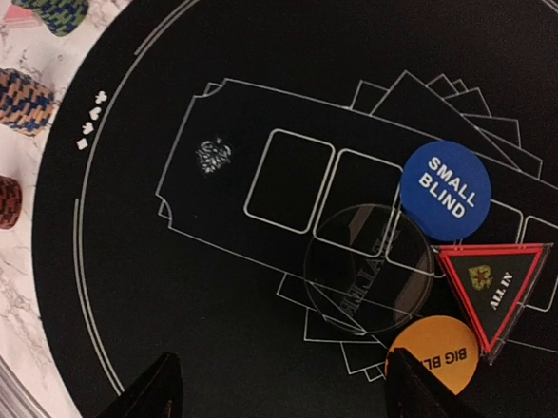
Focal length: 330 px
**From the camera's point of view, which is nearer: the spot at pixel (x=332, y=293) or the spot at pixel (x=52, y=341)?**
The spot at pixel (x=332, y=293)

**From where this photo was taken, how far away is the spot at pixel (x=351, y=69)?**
6.3 inches

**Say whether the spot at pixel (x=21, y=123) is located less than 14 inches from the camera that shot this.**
Yes

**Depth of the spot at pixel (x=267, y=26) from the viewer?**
6.7 inches

